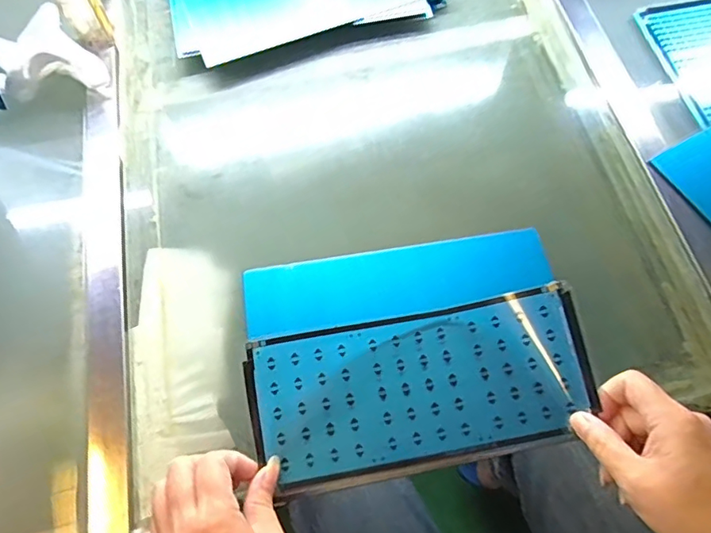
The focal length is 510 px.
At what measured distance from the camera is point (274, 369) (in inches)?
14.82

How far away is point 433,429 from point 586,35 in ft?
1.395

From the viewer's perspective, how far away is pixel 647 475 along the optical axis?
322 millimetres

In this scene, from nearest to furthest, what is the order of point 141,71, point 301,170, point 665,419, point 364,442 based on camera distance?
1. point 665,419
2. point 364,442
3. point 301,170
4. point 141,71

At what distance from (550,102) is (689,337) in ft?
0.806

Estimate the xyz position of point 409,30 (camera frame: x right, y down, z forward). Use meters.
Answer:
(0.055, -0.246, 0.535)

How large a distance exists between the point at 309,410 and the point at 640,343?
26.6 centimetres

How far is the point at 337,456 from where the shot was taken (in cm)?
37.4

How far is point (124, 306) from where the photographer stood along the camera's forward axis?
42.3 cm

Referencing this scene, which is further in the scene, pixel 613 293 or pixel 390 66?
pixel 390 66

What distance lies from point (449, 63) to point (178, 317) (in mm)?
359

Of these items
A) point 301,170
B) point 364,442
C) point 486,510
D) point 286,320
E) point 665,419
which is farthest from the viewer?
point 486,510

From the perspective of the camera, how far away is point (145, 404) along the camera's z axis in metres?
0.393

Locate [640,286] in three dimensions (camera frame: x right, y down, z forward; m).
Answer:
(0.237, 0.017, 0.431)

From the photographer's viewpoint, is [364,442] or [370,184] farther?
[370,184]

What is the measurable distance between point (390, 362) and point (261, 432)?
0.109 m

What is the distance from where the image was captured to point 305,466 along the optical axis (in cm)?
37.1

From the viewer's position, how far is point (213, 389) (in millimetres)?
402

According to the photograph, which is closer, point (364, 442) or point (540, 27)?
point (364, 442)

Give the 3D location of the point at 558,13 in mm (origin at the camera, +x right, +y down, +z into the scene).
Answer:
(211, -263, 539)

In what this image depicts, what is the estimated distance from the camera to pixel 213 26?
0.530 metres

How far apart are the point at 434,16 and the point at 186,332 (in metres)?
0.401

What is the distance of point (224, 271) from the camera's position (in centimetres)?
43.8
